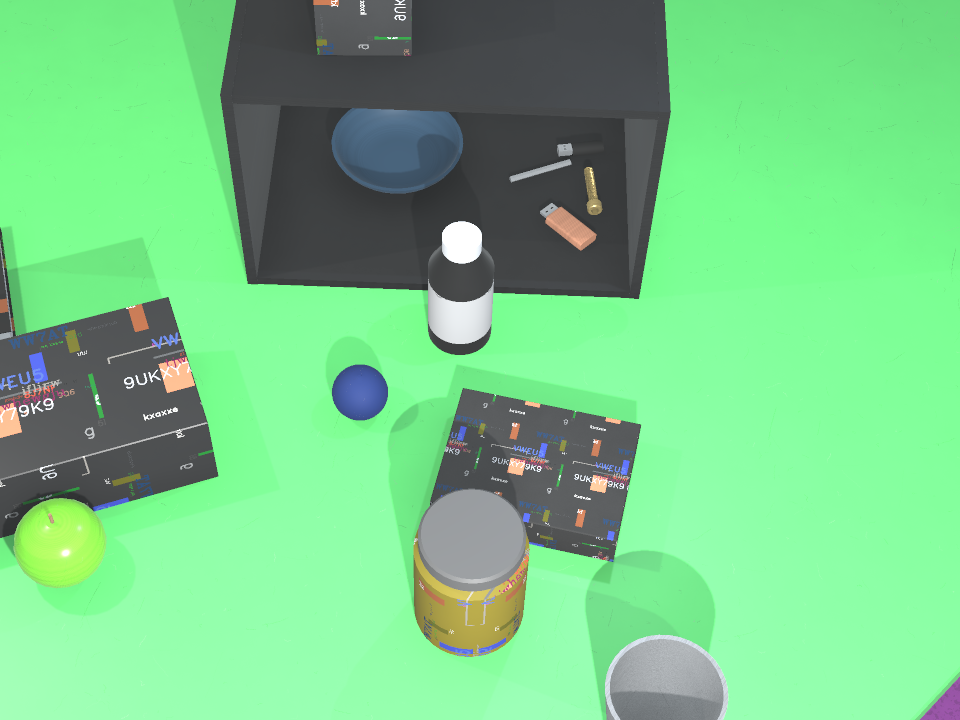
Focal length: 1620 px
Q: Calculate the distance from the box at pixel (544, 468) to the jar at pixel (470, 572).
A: roughly 0.16 metres
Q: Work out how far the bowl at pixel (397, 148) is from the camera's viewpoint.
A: roughly 1.40 metres
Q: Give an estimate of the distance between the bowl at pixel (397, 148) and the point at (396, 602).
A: roughly 0.43 metres
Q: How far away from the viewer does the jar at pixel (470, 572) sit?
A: roughly 1.05 metres
